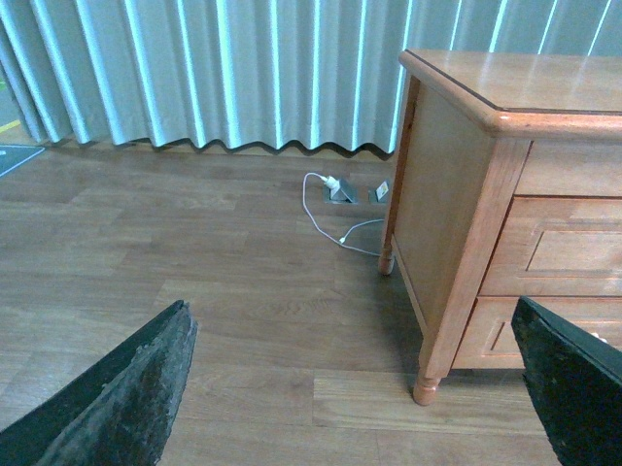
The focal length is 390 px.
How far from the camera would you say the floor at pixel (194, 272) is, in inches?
38.0 inches

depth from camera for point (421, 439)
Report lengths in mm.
623 millimeters

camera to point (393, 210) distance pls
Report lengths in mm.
861 millimeters

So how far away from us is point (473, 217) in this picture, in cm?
44.0 centimeters

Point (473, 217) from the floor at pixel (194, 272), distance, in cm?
71.6 centimeters

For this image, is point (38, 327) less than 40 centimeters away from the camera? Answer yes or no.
no

